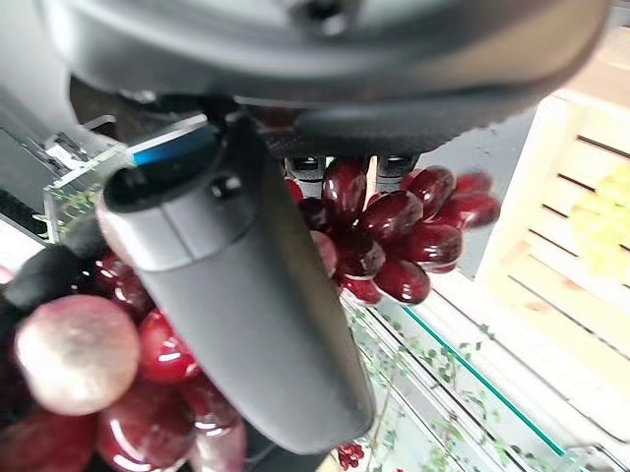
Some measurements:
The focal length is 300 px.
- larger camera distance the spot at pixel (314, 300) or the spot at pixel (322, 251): the spot at pixel (322, 251)
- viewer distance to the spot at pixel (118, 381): 81 mm
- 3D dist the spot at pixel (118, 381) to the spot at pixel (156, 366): 10 mm
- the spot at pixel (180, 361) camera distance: 84 mm
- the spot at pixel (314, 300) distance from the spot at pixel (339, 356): 17 mm
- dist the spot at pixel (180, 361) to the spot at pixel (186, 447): 28 mm
